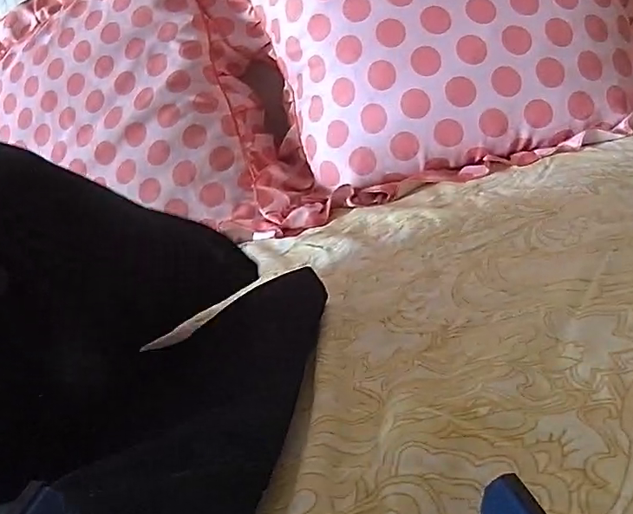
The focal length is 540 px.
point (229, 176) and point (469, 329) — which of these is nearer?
point (469, 329)

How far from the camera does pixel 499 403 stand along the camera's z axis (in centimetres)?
18.3

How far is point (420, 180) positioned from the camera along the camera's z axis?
520mm

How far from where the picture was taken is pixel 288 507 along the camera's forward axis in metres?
0.160

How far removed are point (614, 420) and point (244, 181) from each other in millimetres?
497

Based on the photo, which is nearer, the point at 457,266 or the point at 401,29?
the point at 457,266

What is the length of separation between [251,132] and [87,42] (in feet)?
0.808

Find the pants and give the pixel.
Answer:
(68, 394)

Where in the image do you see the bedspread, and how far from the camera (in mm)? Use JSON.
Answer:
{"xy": [577, 376], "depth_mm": 182}

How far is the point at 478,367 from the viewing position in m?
0.210

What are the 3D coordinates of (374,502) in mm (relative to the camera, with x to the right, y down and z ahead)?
(18, 73, 150)

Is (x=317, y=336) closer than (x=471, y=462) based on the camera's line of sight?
No

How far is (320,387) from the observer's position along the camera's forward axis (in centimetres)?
23.6

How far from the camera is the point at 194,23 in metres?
0.597

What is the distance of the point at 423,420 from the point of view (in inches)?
7.34

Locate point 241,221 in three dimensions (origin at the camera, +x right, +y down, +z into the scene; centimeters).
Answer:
(-7.6, -3.7, 55.4)

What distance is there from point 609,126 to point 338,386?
0.406m

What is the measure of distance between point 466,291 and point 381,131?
280 millimetres

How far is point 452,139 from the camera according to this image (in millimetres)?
507
